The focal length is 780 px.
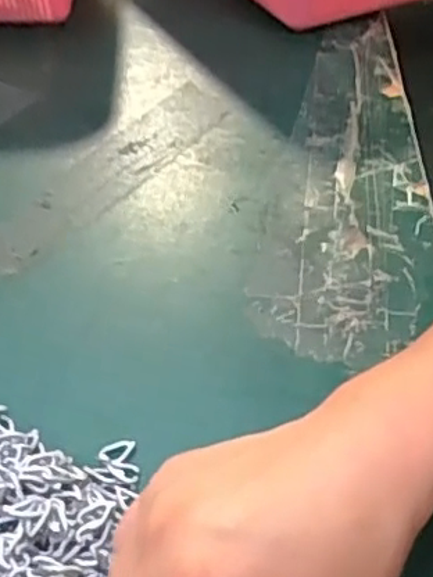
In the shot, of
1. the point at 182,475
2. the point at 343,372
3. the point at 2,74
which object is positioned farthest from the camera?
the point at 2,74

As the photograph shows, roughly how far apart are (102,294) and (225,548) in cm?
20.0

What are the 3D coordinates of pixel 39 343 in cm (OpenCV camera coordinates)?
(-7.9, 2.6, 36.3)

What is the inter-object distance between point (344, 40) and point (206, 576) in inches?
18.83

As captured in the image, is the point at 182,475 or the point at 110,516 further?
the point at 110,516

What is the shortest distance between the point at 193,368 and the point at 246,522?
0.146 metres

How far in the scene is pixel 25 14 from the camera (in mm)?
569

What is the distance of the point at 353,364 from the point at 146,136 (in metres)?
0.212

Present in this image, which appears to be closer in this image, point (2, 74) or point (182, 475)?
point (182, 475)

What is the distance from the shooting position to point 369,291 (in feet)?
1.277

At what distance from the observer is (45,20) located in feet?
1.882

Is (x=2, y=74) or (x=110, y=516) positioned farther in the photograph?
(x=2, y=74)

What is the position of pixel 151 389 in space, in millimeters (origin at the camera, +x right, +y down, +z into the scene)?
(-27, 45, 344)

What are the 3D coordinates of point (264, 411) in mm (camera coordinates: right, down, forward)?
(21, 54, 335)

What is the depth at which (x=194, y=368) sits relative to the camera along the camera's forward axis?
350mm

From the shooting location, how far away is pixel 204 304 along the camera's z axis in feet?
1.252

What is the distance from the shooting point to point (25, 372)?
35.2cm

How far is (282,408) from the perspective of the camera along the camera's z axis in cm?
33.7

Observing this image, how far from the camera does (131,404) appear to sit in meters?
0.338

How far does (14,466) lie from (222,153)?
24.7 centimetres

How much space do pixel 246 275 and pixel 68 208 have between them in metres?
0.106

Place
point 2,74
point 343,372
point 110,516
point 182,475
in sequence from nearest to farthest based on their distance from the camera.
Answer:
point 182,475 < point 110,516 < point 343,372 < point 2,74

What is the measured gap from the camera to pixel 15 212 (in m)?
0.436
